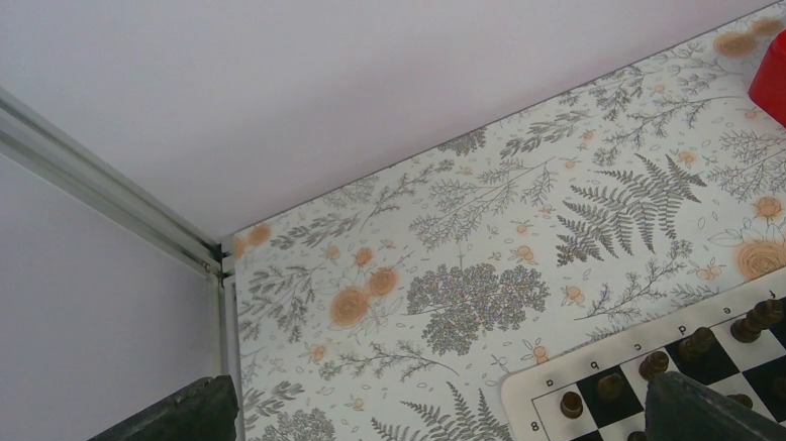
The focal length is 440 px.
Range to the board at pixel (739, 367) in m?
0.319 m
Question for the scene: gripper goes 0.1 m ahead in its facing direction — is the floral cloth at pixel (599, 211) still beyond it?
yes
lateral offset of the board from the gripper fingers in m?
right 0.224 m
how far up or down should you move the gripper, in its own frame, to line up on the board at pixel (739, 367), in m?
down 0.148 m
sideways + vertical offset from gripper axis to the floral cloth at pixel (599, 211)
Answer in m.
right 0.154 m, down 0.077 m
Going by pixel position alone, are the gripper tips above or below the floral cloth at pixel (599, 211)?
below
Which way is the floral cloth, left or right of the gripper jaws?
right
